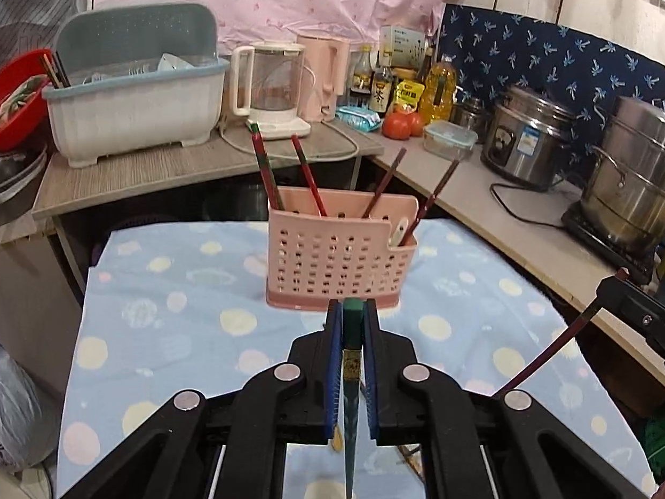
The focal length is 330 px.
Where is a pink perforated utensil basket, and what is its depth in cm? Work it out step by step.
Pixel: (340, 255)
Edge pixels: (268, 247), (413, 255)
Size in the image = sqrt((413 - 268)^2 + (255 - 247)^2) = 145 px
True size ≈ 17.8 cm
Depth = focal length * true size / size in the image = 330 * 17.8 / 145 = 40.5 cm
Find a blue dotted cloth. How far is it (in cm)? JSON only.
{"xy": [177, 313], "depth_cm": 36.5}
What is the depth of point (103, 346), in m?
0.29
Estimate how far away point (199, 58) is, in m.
0.66
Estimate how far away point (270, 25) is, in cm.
81.7
